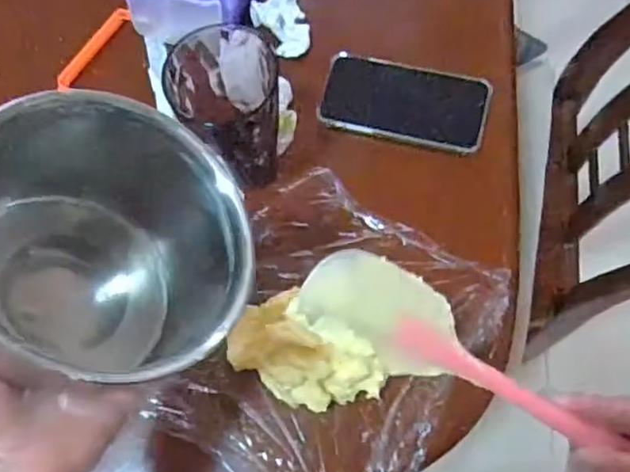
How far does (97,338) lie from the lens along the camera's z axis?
0.346 meters

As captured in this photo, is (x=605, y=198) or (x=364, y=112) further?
(x=605, y=198)

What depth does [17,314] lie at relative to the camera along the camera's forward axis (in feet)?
1.068

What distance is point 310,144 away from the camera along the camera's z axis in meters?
0.595

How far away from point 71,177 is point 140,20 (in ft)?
0.984

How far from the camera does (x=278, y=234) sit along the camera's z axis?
0.557 m

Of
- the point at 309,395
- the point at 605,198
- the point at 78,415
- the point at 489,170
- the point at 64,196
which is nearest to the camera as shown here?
the point at 78,415

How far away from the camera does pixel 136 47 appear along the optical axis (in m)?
0.636

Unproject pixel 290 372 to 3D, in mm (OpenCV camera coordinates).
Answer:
(-19, 105, 469)

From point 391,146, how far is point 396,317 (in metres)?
0.297

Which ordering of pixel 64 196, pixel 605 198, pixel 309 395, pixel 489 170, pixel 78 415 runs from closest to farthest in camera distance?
pixel 78 415 < pixel 64 196 < pixel 309 395 < pixel 489 170 < pixel 605 198

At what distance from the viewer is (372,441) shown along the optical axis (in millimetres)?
496

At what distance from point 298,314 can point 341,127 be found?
0.316 meters

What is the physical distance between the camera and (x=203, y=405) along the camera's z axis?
505 millimetres

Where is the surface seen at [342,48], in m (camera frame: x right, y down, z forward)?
(0.026, -0.181, 0.613)

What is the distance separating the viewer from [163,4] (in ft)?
1.921

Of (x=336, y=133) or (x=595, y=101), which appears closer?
(x=336, y=133)

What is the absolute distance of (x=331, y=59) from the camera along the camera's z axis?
61.1 cm

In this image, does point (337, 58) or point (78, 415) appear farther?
point (337, 58)

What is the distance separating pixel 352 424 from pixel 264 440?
0.073 metres

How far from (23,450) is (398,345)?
19.9cm

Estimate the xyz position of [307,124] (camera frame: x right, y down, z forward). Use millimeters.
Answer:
(-7, -106, 597)

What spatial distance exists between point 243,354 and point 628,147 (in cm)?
55.0
